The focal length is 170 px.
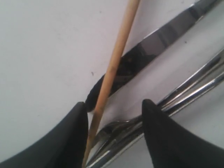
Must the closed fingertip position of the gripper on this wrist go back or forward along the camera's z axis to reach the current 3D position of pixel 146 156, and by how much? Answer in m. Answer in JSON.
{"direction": "back", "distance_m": 0.027}

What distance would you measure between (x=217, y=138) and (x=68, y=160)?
0.128 m

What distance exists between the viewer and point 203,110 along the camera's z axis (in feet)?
0.451

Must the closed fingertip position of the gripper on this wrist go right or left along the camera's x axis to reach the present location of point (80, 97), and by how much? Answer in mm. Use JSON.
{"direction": "left", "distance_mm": 24}

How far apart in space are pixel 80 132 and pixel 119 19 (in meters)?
0.077

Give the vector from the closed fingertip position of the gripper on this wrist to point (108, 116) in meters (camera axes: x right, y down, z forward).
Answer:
(-0.002, -0.001, 0.017)

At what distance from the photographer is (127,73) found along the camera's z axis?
0.126 m

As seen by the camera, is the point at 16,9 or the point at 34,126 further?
the point at 34,126

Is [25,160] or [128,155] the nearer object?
[25,160]

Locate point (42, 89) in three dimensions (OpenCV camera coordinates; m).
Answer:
(-0.054, 0.010, 0.135)

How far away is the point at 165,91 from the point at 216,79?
1.38 inches

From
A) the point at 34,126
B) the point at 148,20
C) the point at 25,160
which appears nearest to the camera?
the point at 25,160

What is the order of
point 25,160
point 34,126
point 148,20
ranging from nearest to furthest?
point 25,160 → point 148,20 → point 34,126

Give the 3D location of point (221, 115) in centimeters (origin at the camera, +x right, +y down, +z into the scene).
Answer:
(8.8, 3.1, 13.8)

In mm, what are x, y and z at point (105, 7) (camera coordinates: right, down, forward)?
(-4, -46, 117)

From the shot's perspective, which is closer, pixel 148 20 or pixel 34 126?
pixel 148 20

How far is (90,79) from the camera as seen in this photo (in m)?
0.131

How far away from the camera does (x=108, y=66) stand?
127 millimetres

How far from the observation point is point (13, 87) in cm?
13.6

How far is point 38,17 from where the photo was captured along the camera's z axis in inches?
4.77

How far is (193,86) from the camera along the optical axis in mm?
126

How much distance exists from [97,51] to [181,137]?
78 mm

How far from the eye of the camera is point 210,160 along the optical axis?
63mm

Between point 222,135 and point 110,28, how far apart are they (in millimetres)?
126

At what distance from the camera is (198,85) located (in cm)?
12.5

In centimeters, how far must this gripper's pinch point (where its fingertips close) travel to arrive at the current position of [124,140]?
2.5

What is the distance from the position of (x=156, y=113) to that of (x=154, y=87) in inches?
1.33
